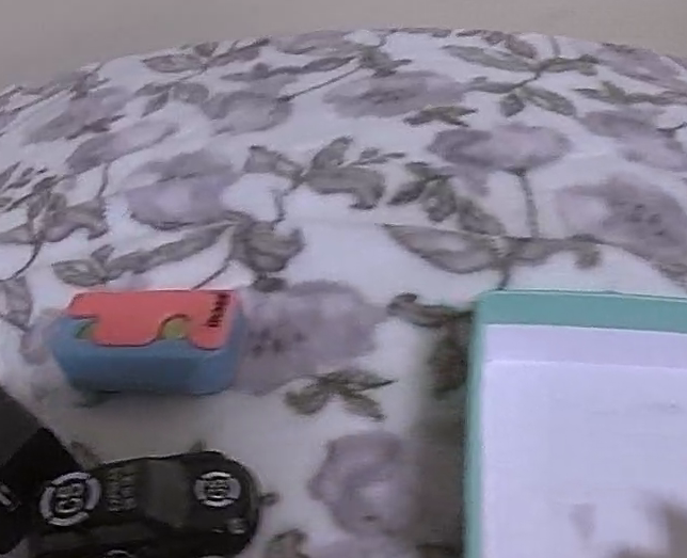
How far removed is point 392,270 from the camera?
0.844ft

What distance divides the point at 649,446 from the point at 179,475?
146 millimetres

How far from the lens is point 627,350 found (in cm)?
20.9

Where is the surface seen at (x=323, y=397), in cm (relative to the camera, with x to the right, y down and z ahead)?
(-0.7, 4.0, 21.8)

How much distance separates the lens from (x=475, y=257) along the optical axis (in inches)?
10.00

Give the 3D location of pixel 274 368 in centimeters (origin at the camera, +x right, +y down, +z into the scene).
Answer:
(-2.4, 3.1, 22.9)

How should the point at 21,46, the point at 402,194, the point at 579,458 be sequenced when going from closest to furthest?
the point at 579,458
the point at 402,194
the point at 21,46

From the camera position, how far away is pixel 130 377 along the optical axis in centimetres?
22.4

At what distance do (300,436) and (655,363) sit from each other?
0.12 meters

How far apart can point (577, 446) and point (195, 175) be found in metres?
0.23

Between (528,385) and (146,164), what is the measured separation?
0.778ft

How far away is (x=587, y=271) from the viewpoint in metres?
0.24

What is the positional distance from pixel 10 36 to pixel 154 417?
44.3cm

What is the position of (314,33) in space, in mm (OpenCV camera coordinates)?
(-17, -181, 456)

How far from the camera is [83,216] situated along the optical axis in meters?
0.32

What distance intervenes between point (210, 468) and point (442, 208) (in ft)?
0.51

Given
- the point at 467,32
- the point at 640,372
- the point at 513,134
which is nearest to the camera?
the point at 640,372

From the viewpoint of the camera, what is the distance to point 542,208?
28.0 cm

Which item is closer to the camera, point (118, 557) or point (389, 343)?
point (118, 557)

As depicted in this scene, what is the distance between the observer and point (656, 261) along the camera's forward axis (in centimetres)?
24.6

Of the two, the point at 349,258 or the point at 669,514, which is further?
the point at 349,258

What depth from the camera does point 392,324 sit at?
0.24 m

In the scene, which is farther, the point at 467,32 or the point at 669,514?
the point at 467,32
